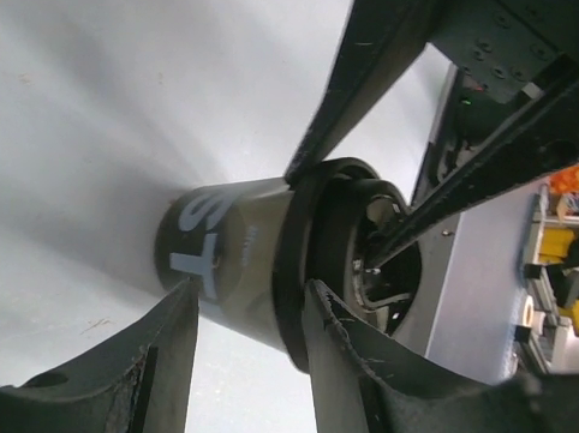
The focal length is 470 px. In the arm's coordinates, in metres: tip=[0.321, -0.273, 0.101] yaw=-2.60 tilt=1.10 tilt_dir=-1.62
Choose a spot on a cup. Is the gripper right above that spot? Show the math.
Cup: pixel (222, 245)
Spot straight below the gripper: (95, 270)
Error right in the picture ≈ 0.024 m
Error up in the picture ≈ 0.012 m
Picture right, in the arm's axes = (cos(yaw), sin(yaw)) = (cos(-2.60), sin(-2.60)) = (-0.857, -0.516)
Picture up, in the arm's axes = (-sin(yaw), cos(yaw)) = (0.516, -0.857)
Move = error right · picture right + error up · picture up = 0.024 · (-0.857, -0.516) + 0.012 · (0.516, -0.857) = (-0.014, -0.023) m
Goal = tip + move = (0.321, -0.273) + (-0.014, -0.023) = (0.307, -0.296) m
Distance to move = √((-0.014)² + (-0.023)²) = 0.027 m
Lined up (within 0.02 m)? 0.027 ≥ 0.02, so no
